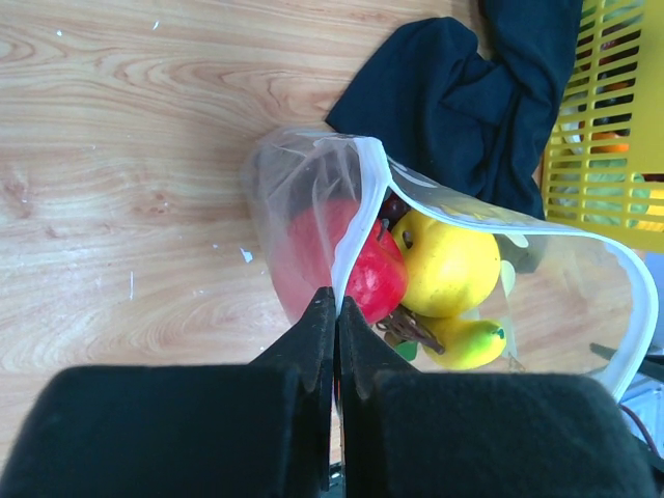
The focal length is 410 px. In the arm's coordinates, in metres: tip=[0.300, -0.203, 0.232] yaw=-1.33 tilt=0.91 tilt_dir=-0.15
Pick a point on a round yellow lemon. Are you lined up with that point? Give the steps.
Round yellow lemon: pixel (452, 261)
Spot straight below the gripper: (226, 260)
Error right in the picture ≈ 0.106 m
Error up in the picture ≈ 0.009 m
Picture right, in the arm's axes = (cos(yaw), sin(yaw)) = (cos(-1.33), sin(-1.33)) = (0.238, -0.971)
Picture up, in the arm's axes = (-sin(yaw), cos(yaw)) = (0.971, 0.238)
Move = error right × picture right + error up × picture up = 0.106 × (0.238, -0.971) + 0.009 × (0.971, 0.238) = (0.034, -0.101) m
Target = tip + move = (0.300, -0.203) + (0.034, -0.101) = (0.334, -0.304) m
Length of the move = √(0.034² + (-0.101)²) = 0.107 m
Lined up (within 0.02 m)? 0.107 ≥ 0.02, so no
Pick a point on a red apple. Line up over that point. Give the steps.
Red apple: pixel (386, 279)
Spot straight below the gripper: (226, 260)
Error right in the picture ≈ 0.057 m
Error up in the picture ≈ 0.000 m
Picture right, in the arm's axes = (cos(yaw), sin(yaw)) = (cos(-1.33), sin(-1.33)) = (0.238, -0.971)
Picture up, in the arm's axes = (-sin(yaw), cos(yaw)) = (0.971, 0.238)
Move = error right × picture right + error up × picture up = 0.057 × (0.238, -0.971) + 0.000 × (0.971, 0.238) = (0.014, -0.055) m
Target = tip + move = (0.300, -0.203) + (0.014, -0.055) = (0.314, -0.258) m
Length of the move = √(0.014² + (-0.055)²) = 0.057 m
Lined up before moving (within 0.02 m)? 0.057 ≥ 0.02, so no
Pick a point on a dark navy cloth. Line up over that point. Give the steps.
Dark navy cloth: pixel (462, 118)
Spot straight below the gripper: (226, 260)
Error right in the picture ≈ 0.229 m
Error up in the picture ≈ 0.145 m
Picture right, in the arm's axes = (cos(yaw), sin(yaw)) = (cos(-1.33), sin(-1.33)) = (0.238, -0.971)
Picture up, in the arm's axes = (-sin(yaw), cos(yaw)) = (0.971, 0.238)
Move = error right × picture right + error up × picture up = 0.229 × (0.238, -0.971) + 0.145 × (0.971, 0.238) = (0.195, -0.188) m
Target = tip + move = (0.300, -0.203) + (0.195, -0.188) = (0.495, -0.391) m
Length of the move = √(0.195² + (-0.188)²) = 0.271 m
Lined up before moving (within 0.02 m)? 0.271 ≥ 0.02, so no
